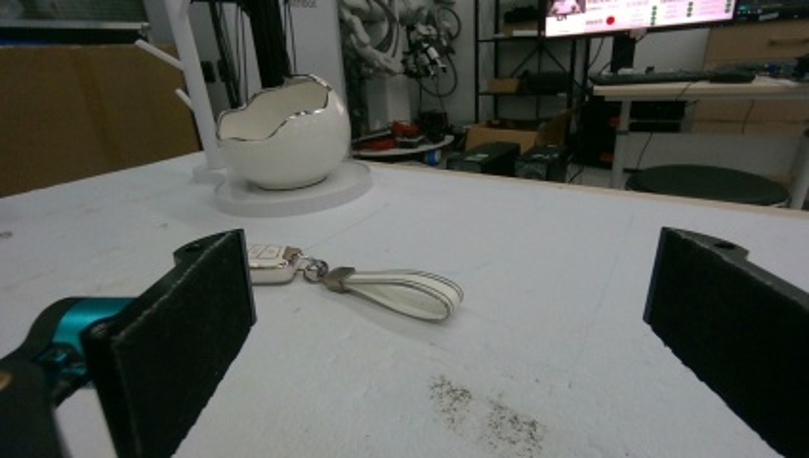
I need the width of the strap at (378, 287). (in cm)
Maybe 2.2 cm.
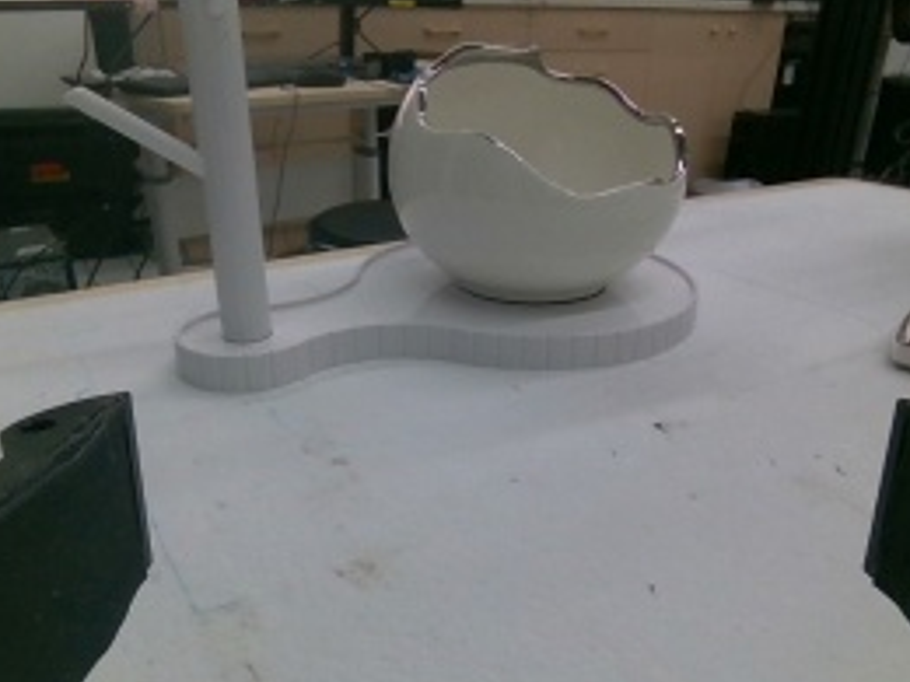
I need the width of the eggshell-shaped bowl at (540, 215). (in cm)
Maybe 12.4 cm.
